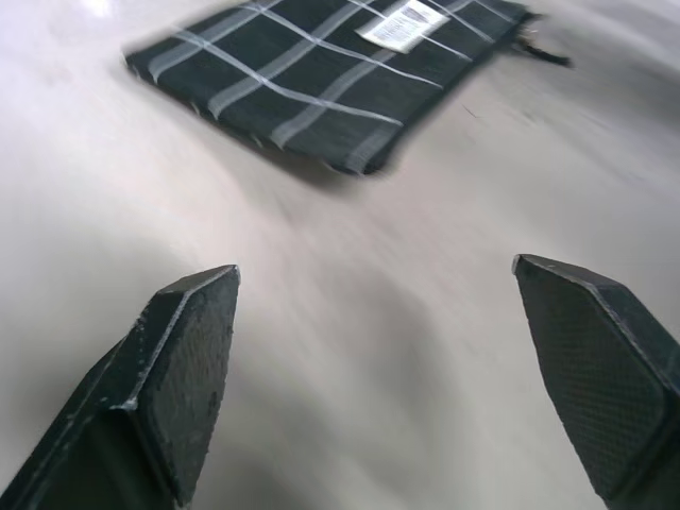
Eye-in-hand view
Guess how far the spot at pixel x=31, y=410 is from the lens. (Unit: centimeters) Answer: About 9.7 cm.
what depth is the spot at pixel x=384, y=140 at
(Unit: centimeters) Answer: The depth is 17.0 cm.
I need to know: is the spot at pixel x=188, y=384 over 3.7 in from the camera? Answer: No
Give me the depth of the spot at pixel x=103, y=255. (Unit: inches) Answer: 4.8 in, roughly.
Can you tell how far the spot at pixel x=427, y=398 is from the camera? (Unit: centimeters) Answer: Looks like 11.8 cm.
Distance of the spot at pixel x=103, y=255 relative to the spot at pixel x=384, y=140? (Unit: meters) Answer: About 0.110 m, straight-line.
